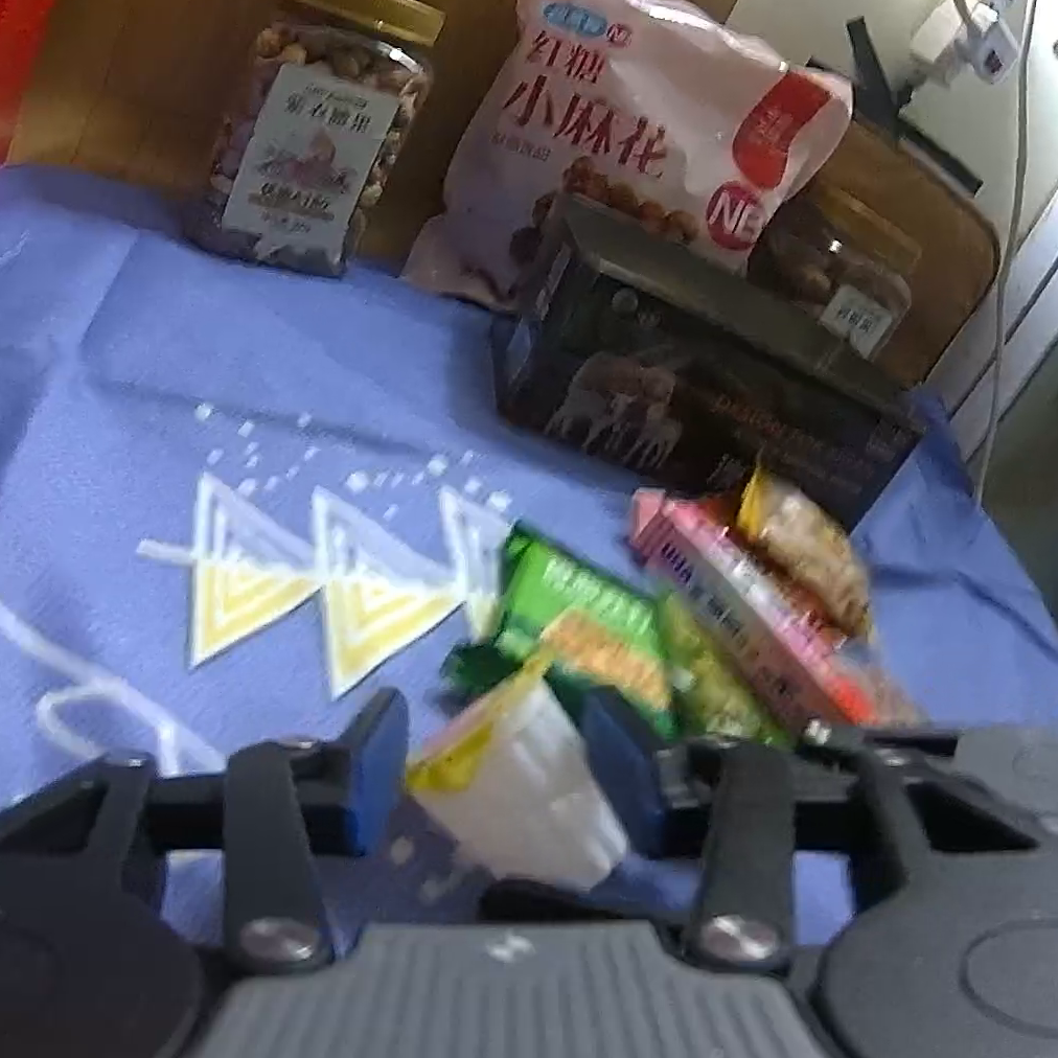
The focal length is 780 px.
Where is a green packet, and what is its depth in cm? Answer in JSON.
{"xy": [596, 625], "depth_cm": 22.3}
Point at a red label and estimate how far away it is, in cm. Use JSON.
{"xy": [794, 101], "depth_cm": 42.0}
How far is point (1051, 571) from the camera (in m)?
0.581
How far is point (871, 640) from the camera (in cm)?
33.1
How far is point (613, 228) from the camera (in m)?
0.371
